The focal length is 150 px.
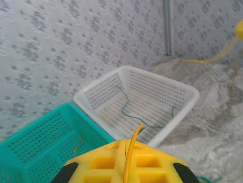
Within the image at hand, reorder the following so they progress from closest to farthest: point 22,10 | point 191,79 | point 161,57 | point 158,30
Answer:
point 22,10
point 191,79
point 158,30
point 161,57

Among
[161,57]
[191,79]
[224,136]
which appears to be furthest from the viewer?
[161,57]

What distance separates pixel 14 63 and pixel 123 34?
0.411m

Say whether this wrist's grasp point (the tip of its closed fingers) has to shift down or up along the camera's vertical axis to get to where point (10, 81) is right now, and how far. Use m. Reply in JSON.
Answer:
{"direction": "up", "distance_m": 0.062}

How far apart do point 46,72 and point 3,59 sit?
11.0cm

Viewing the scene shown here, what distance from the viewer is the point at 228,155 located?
36.4 cm

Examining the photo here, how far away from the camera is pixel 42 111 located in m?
0.485

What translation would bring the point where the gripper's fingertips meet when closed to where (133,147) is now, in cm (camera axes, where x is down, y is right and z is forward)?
(-0.5, 0.4, -1.3)

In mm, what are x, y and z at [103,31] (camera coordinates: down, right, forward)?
(-226, -73, 559)

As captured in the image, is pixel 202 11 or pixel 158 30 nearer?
pixel 202 11

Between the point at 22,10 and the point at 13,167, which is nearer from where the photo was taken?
the point at 22,10

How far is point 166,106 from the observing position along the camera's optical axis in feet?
1.709

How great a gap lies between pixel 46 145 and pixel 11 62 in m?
0.276

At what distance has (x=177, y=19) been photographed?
760 millimetres

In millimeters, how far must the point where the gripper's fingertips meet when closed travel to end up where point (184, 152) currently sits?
363

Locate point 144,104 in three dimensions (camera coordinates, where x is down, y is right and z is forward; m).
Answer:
(0.047, 0.080, 0.565)

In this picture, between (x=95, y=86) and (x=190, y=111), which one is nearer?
(x=190, y=111)

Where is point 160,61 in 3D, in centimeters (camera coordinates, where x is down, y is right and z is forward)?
(-16.7, 20.5, 81.7)

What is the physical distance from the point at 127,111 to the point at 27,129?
326mm

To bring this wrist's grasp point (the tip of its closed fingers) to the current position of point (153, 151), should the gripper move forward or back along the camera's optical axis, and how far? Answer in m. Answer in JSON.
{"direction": "back", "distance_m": 0.020}

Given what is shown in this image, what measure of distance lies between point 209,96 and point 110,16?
46.7 cm

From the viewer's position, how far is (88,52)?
0.539 m

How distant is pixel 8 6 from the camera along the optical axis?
0.355 meters

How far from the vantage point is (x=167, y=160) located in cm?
6.5

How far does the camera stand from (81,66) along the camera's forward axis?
0.536m

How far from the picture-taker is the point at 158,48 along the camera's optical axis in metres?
0.838

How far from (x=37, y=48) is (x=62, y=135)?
29.5 cm
